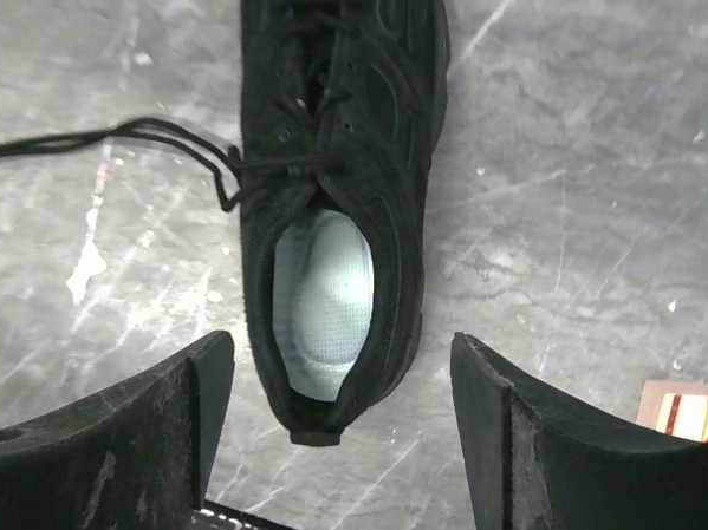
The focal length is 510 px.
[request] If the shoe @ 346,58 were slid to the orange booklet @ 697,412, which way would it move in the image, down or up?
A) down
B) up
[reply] A
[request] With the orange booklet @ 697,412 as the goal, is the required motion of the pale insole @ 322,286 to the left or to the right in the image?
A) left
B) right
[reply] B
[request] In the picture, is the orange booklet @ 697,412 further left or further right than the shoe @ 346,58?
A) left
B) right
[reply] B
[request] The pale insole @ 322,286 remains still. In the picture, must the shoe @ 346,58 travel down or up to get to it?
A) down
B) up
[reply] A
